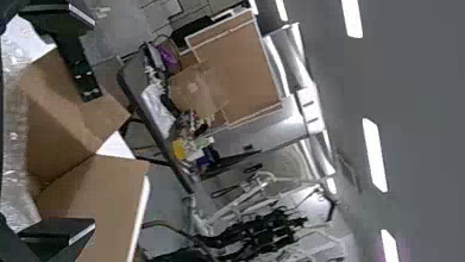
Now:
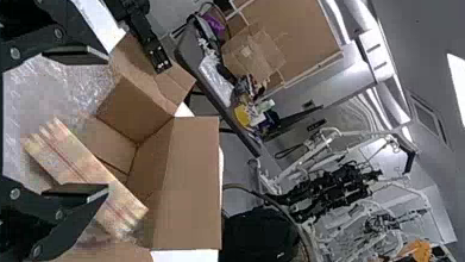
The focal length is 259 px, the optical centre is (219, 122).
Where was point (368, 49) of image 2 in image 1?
[303, 104]
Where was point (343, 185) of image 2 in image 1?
[272, 230]
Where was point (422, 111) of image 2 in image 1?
[344, 166]
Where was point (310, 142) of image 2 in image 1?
[247, 184]
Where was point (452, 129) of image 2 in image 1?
[365, 183]
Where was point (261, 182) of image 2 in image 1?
[193, 222]
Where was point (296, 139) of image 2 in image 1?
[234, 180]
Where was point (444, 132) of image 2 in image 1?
[359, 186]
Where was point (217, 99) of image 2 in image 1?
[155, 129]
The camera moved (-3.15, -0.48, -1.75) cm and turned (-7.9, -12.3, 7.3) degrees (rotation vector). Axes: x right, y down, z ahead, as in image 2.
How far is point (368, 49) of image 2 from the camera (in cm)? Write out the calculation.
Match in image 1: (303, 104)
Lens distortion: small
Without the rotation = (303, 104) rotated by (7.9, 12.3, -7.3) degrees = (367, 48)
Disparity in x = 367 - 368 = -1 px, too small to triangulate
Depth by eye ~ 395.6 cm
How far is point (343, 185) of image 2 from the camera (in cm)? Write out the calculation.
Match in image 1: (272, 230)
Lens distortion: small
Without the rotation = (272, 230) rotated by (7.9, 12.3, -7.3) degrees = (341, 185)
Disparity in x = 341 - 343 = -2 px, too small to triangulate
Depth by eye ~ 277.7 cm
